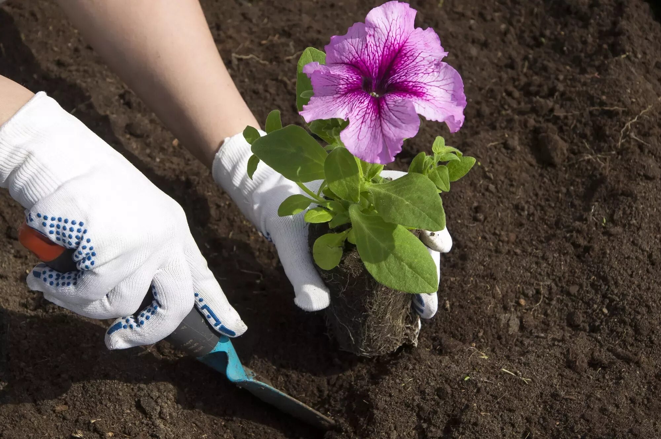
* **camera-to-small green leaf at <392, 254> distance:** 422 millimetres.
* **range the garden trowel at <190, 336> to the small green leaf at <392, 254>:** 150 millimetres.
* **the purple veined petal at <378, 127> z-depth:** 373 millimetres.
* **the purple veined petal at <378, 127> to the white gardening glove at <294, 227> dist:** 155 millimetres.
